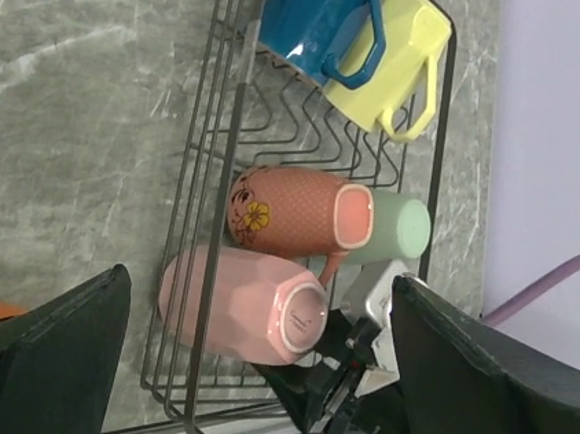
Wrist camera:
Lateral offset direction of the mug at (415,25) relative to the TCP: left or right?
My answer: right.
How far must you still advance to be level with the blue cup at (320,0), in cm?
30.0 cm in the pointing direction.
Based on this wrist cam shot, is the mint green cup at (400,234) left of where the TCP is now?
nope
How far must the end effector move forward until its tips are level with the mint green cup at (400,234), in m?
0.197 m in the pointing direction.
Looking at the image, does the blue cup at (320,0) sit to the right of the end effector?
yep
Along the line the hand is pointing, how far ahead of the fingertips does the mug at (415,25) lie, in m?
0.326 m from the fingertips.
